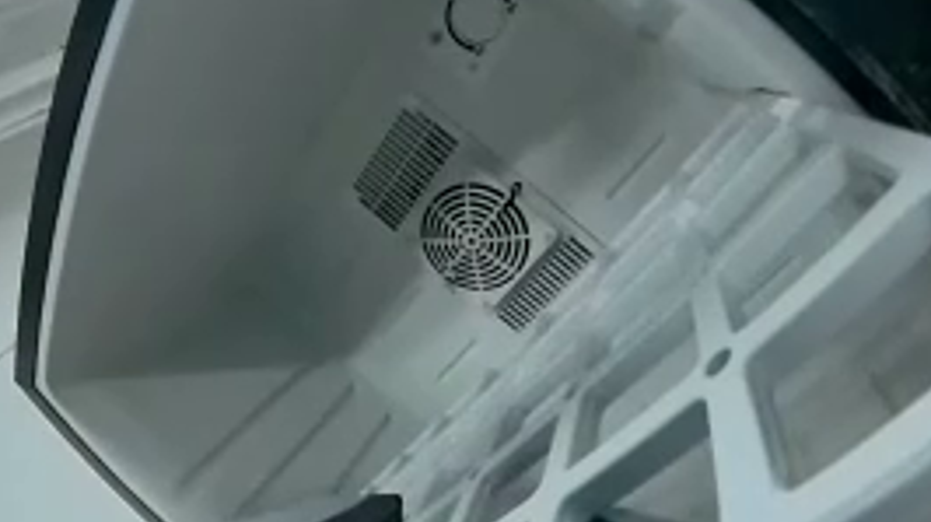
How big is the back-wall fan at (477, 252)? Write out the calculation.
Physical size: about 8.3 cm
Edge pixels: (477, 180), (477, 292)
Apparent size = 292 - 180 = 112 px
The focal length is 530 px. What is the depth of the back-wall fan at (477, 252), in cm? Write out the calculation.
Distance from the camera = focal length * physical size / apparent size = 530 * 8.3 / 112 = 39.3 cm
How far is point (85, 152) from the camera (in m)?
0.192
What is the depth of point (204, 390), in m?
0.348
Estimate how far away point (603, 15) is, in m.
0.310
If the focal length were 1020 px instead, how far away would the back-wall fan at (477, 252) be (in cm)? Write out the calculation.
Distance from the camera = focal length * physical size / apparent size = 1020 * 8.3 / 112 = 75.6 cm
